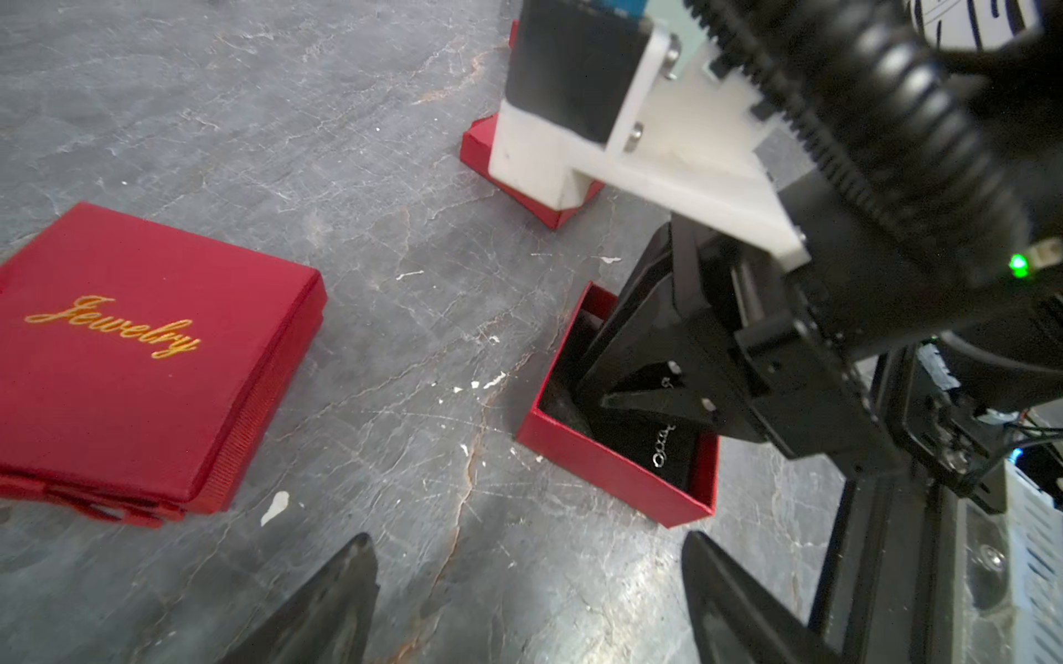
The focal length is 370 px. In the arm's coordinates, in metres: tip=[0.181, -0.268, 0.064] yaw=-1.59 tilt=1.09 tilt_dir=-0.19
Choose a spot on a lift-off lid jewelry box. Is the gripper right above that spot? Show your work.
Lift-off lid jewelry box: at (609, 477)
Spot straight below the gripper: (480, 566)
Error right in the image ~ 0.052 m
Error up in the image ~ 0.031 m
Image right, in the arm's axes = (cos(yaw), sin(yaw)) = (cos(-1.59), sin(-1.59)) = (-0.019, -1.000)
Image up, in the arm's axes = (-sin(yaw), cos(yaw)) = (1.000, -0.019)
Move = error right * image right + error up * image up = 0.052 * (-0.019, -1.000) + 0.031 * (1.000, -0.019) = (0.030, -0.053) m
New position = tip + move = (0.181, -0.268) + (0.030, -0.053) = (0.211, -0.321) m
Distance to move = sqrt(0.030**2 + (-0.053)**2) = 0.061 m
Lined up (within 0.02 m)? 0.061 >= 0.02, so no
